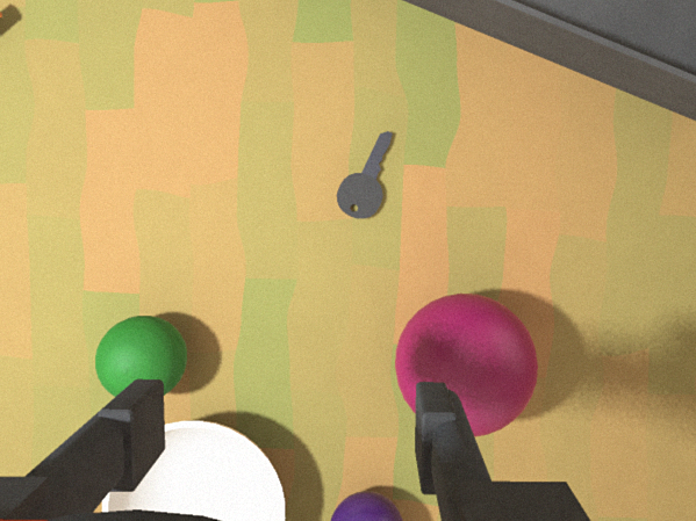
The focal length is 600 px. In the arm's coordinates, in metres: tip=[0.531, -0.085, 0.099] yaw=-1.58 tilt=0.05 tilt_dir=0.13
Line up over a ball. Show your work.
Ball: pixel (470, 357)
Spot straight below the gripper: (334, 305)
Gap right in the picture ≈ 0.062 m
Gap up in the picture ≈ -0.010 m
Picture right, in the arm's axes = (cos(yaw), sin(yaw)) = (cos(-1.58), sin(-1.58)) = (-0.009, -1.000)
Picture up, in the arm's axes = (-sin(yaw), cos(yaw)) = (1.000, -0.009)
Move = gap right * picture right + gap up * picture up = 0.062 * (-0.009, -1.000) + (-0.010) * (1.000, -0.009) = (-0.011, -0.062) m
Target = tip + move = (0.531, -0.085) + (-0.011, -0.062) = (0.520, -0.147) m
Length of the move = sqrt((-0.011)^2 + (-0.062)^2) = 0.063 m
Lined up already (within 0.02 m)? 0.063 >= 0.02, so no
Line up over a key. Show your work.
Key: pixel (364, 183)
Spot straight below the gripper: (334, 305)
Gap right in the picture ≈ 0.015 m
Gap up in the picture ≈ 0.064 m
Picture right, in the arm's axes = (cos(yaw), sin(yaw)) = (cos(-1.58), sin(-1.58)) = (-0.009, -1.000)
Picture up, in the arm's axes = (-sin(yaw), cos(yaw)) = (1.000, -0.009)
Move = gap right * picture right + gap up * picture up = 0.015 * (-0.009, -1.000) + 0.064 * (1.000, -0.009) = (0.064, -0.016) m
Target = tip + move = (0.531, -0.085) + (0.064, -0.016) = (0.595, -0.101) m
Length of the move = sqrt(0.064^2 + (-0.016)^2) = 0.066 m
Lined up already (within 0.02 m)? 0.066 >= 0.02, so no
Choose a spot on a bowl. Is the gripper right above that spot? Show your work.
Bowl: pixel (207, 477)
Spot straight below the gripper: (334, 305)
Gap right in the picture ≈ -0.067 m
Gap up in the picture ≈ -0.094 m
Picture right, in the arm's axes = (cos(yaw), sin(yaw)) = (cos(-1.58), sin(-1.58)) = (-0.009, -1.000)
Picture up, in the arm's axes = (-sin(yaw), cos(yaw)) = (1.000, -0.009)
Move = gap right * picture right + gap up * picture up = -0.067 * (-0.009, -1.000) + (-0.094) * (1.000, -0.009) = (-0.093, 0.068) m
Target = tip + move = (0.531, -0.085) + (-0.093, 0.068) = (0.438, -0.017) m
Length of the move = sqrt((-0.093)^2 + 0.068^2) = 0.115 m
Lined up (within 0.02 m)? 0.115 >= 0.02, so no
